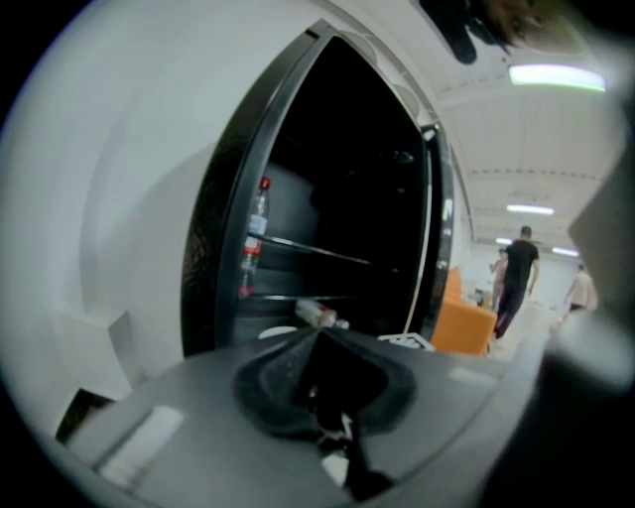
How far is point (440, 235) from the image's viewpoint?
264 millimetres

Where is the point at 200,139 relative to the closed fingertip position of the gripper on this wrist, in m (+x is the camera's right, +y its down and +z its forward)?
(-0.340, -0.375, 0.181)

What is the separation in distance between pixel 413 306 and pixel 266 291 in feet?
1.23

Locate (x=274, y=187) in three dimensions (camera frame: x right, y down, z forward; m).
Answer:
(-0.130, -0.193, 0.400)

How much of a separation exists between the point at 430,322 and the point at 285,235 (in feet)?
1.42

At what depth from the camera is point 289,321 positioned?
45.5 cm

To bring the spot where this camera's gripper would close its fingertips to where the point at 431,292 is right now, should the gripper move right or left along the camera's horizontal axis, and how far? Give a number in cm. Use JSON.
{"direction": "right", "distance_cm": 22.3}

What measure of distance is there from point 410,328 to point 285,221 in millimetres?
428

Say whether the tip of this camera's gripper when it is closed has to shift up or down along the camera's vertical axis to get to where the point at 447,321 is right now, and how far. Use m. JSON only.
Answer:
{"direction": "down", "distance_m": 0.450}

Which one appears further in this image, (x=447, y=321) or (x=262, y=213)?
(x=447, y=321)

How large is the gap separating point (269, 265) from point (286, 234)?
10.5 cm

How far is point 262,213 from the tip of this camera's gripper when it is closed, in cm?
32.3

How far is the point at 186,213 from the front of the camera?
1.012 feet

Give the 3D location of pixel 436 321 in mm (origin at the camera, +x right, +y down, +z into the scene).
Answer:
(253, 148, 261)

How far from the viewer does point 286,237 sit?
0.44 meters

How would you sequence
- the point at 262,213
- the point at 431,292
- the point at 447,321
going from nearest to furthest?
the point at 431,292 → the point at 262,213 → the point at 447,321

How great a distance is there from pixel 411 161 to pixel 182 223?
0.61 metres

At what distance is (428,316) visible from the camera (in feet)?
0.86

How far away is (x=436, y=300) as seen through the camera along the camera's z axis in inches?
10.29

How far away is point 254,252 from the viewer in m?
0.33

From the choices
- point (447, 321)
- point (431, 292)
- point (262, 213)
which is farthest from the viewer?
point (447, 321)

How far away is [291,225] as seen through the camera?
44.8 centimetres

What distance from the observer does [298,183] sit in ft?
1.45

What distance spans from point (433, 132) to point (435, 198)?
0.654ft

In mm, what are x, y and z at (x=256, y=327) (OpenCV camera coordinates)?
(-180, 212, 386)
